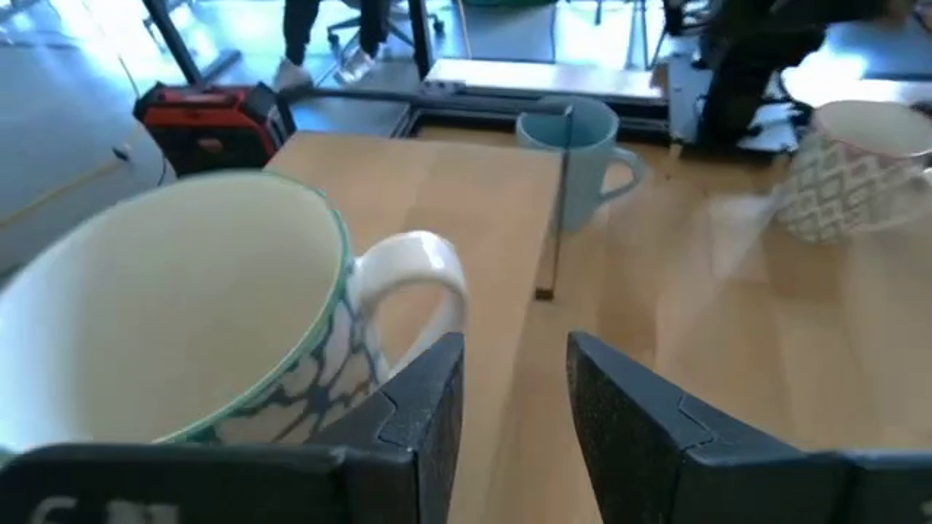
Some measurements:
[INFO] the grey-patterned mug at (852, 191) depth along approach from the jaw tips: 0.279 m.
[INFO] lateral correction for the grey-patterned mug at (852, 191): Right.
